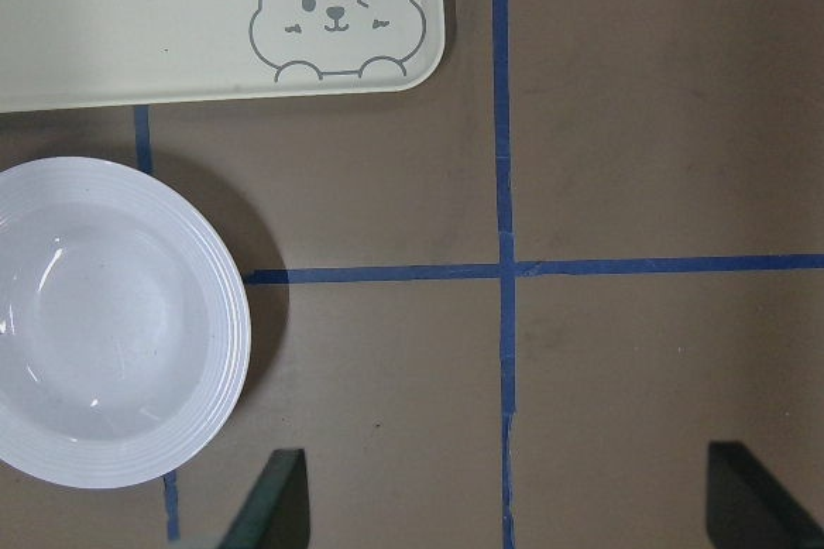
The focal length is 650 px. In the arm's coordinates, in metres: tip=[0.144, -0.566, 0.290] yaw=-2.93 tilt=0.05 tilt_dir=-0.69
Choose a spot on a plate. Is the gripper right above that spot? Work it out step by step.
Plate: at (127, 322)
Where the gripper would land: (486, 284)
Error right in the image ≈ -0.248 m
Error up in the image ≈ -0.022 m
Image right, in the arm's axes = (cos(yaw), sin(yaw)) = (cos(-2.93), sin(-2.93)) = (-0.978, -0.210)
Image up, in the arm's axes = (-sin(yaw), cos(yaw)) = (0.210, -0.978)
Move = error right × image right + error up × image up = -0.248 × (-0.978, -0.210) + (-0.022) × (0.210, -0.978) = (0.238, 0.074) m
Goal = tip + move = (0.144, -0.566) + (0.238, 0.074) = (0.382, -0.492) m
Length of the move = √(0.238² + 0.074²) = 0.249 m
Lined up (within 0.02 m)? 0.249 ≥ 0.02, so no
